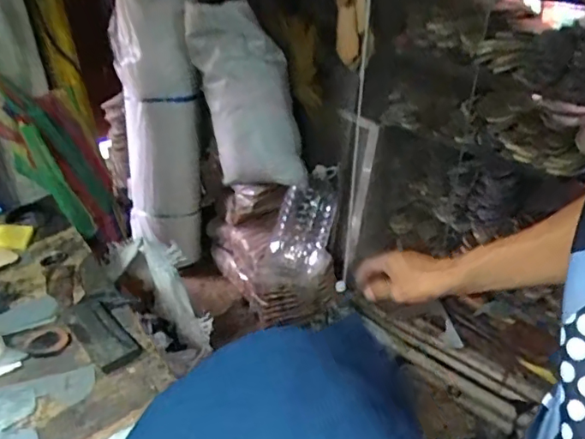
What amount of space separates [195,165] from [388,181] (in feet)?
2.765

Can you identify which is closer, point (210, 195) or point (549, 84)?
point (549, 84)

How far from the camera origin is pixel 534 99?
61.62 inches

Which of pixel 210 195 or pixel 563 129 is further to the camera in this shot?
pixel 210 195

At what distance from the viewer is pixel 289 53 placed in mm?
2329

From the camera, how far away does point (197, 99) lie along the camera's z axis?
7.392 ft

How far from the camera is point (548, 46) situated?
134.1 cm

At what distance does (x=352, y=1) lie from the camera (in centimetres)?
161.7

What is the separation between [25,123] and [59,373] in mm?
536

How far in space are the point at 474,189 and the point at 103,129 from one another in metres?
1.905

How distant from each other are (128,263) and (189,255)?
111.0cm

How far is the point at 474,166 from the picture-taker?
1.635m

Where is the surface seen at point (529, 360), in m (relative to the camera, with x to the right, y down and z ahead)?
(0.729, 0.433, 1.620)

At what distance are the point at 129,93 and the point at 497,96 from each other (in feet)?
4.408

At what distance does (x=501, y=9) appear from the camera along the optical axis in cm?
143.8

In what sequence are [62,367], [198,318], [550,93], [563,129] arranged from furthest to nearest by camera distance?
[563,129], [550,93], [198,318], [62,367]

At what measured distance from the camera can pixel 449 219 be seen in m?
1.772

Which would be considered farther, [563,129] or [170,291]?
[563,129]

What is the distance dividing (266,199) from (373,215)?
420 mm

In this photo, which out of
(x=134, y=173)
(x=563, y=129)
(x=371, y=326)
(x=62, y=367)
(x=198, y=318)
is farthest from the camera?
(x=134, y=173)

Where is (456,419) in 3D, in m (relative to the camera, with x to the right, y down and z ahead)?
(0.489, 0.595, 1.576)

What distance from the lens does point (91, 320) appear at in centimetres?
76.1

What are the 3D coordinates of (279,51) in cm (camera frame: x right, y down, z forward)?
(-5.3, -69.7, 223.5)
